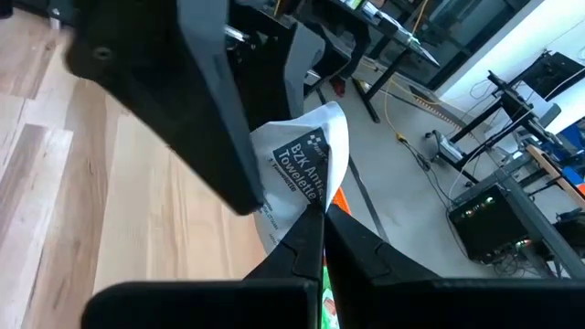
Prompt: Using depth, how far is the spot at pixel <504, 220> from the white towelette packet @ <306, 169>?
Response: 2.81 metres

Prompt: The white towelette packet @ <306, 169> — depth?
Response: 0.11 metres

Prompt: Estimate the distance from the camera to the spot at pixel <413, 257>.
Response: 2.03 metres

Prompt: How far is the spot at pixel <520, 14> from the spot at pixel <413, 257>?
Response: 4.27 metres

